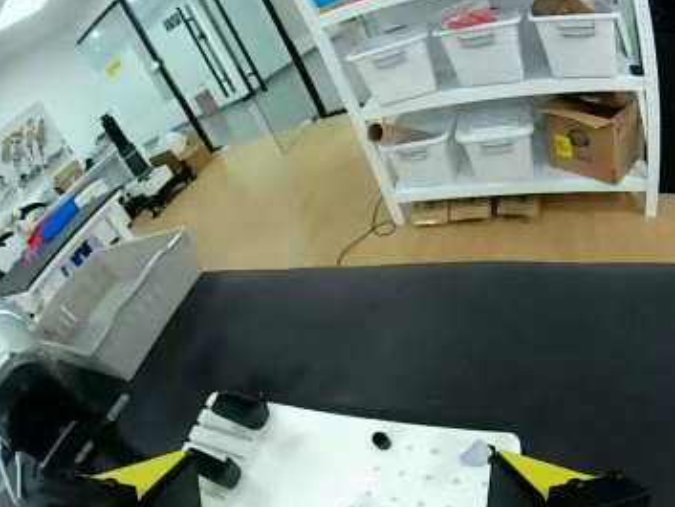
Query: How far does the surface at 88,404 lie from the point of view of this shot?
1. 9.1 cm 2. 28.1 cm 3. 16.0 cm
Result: 2
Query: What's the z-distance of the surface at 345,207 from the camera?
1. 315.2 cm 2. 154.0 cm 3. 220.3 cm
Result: 3
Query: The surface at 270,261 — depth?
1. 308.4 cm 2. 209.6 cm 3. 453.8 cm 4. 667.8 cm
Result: 2
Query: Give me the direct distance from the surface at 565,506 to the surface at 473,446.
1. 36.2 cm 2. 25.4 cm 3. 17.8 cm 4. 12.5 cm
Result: 3
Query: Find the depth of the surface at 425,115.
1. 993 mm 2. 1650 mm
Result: 2
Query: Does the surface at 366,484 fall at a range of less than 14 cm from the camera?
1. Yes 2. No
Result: 2
